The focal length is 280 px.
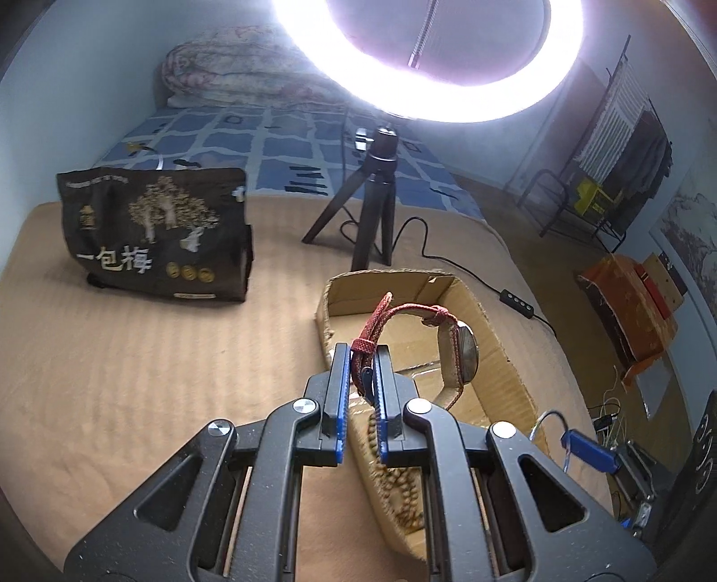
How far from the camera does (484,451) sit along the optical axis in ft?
0.21

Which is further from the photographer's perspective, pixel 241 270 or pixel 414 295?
pixel 414 295

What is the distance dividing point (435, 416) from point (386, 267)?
1.040ft

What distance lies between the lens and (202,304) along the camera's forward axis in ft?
0.87

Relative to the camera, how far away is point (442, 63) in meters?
0.16

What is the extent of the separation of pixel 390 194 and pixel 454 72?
14.7cm

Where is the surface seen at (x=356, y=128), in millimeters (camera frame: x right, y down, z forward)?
(-13, -514, 819)

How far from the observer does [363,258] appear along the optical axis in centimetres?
29.0

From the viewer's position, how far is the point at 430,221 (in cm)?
50.1

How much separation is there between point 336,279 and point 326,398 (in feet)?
0.59

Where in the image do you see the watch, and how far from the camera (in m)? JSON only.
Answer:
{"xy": [464, 354], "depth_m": 0.120}

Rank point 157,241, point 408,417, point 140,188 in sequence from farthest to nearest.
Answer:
point 157,241 > point 140,188 > point 408,417

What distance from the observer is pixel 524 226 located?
4.997 feet

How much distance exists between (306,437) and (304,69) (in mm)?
990

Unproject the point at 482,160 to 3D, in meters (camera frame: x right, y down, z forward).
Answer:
(0.854, -0.852, 1.651)

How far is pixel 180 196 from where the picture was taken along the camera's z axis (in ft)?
0.62

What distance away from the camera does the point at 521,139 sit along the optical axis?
151.9 cm

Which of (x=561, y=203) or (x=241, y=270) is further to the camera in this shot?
(x=561, y=203)
